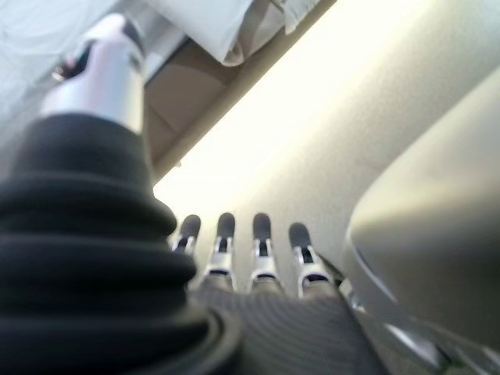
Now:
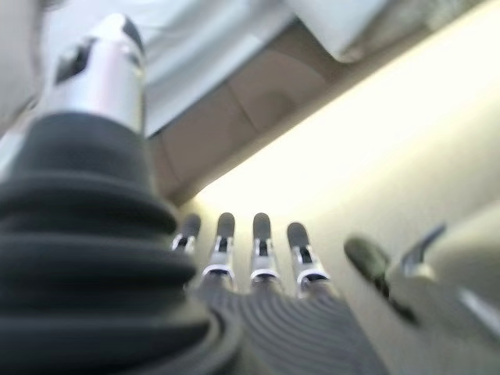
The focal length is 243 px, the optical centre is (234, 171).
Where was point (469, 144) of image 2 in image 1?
[337, 113]
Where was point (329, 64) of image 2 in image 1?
[220, 69]
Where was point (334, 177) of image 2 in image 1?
[254, 162]
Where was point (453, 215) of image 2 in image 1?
[340, 166]
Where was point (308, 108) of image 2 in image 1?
[217, 108]
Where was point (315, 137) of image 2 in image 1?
[230, 132]
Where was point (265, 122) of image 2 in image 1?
[182, 125]
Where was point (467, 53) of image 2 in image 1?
[320, 47]
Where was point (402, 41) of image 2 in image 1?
[270, 44]
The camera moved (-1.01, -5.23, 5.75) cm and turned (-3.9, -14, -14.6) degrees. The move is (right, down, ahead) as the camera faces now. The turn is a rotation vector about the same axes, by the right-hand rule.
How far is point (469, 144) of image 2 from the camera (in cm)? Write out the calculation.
In image 1: (337, 113)
Lens distortion: too large to triangulate
Depth by eye ~ 52.3 cm
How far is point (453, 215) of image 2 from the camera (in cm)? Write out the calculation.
In image 1: (340, 166)
Lens distortion: too large to triangulate
Depth by eye ~ 49.6 cm
